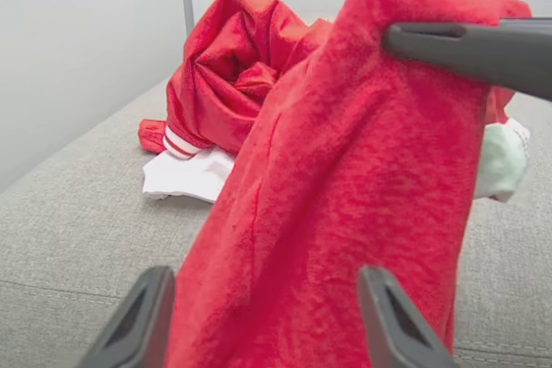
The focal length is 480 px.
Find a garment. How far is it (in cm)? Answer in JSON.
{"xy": [348, 188], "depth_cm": 17.9}
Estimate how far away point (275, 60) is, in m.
0.349
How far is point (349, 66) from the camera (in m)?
0.175
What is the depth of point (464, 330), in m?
0.265
